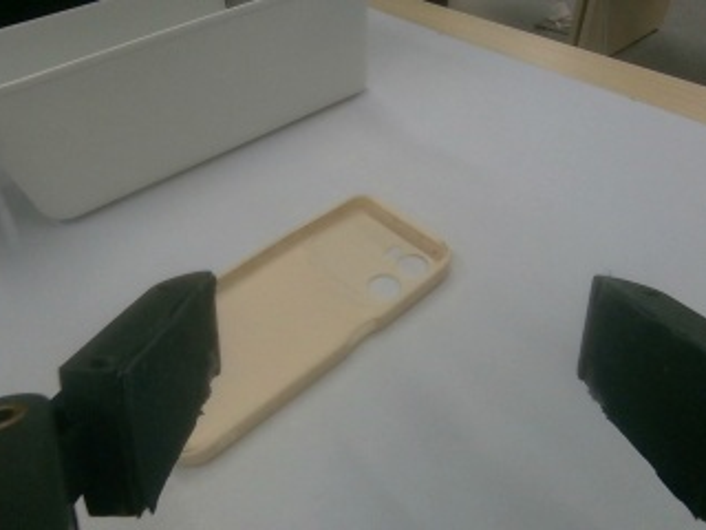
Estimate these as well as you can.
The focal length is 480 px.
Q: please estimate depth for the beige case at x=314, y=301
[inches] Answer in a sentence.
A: The camera sees the beige case at x=314, y=301 at a depth of 9.8 inches.
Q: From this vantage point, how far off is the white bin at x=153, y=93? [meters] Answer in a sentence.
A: In camera coordinates, the white bin at x=153, y=93 has a depth of 0.292 meters.
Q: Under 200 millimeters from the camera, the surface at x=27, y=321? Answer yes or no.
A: no
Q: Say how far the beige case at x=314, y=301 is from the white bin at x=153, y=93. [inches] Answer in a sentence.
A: The distance from the beige case at x=314, y=301 to the white bin at x=153, y=93 is 6.5 inches.
